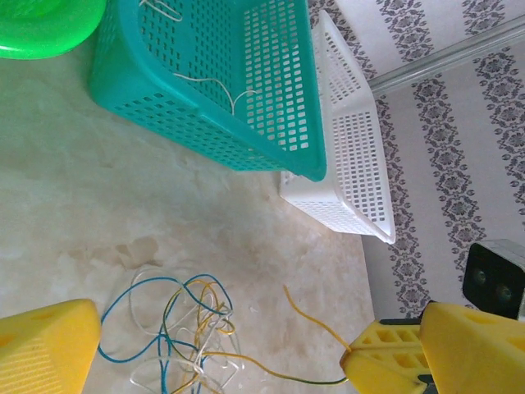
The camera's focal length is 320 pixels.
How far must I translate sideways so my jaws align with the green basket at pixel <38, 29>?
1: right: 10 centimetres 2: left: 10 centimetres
2
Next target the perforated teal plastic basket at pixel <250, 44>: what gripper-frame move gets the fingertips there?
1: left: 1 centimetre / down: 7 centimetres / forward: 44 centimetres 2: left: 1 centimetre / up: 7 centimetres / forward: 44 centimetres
2
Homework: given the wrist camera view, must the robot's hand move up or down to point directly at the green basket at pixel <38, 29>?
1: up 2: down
1
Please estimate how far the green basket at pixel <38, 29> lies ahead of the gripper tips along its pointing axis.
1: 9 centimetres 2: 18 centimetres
1
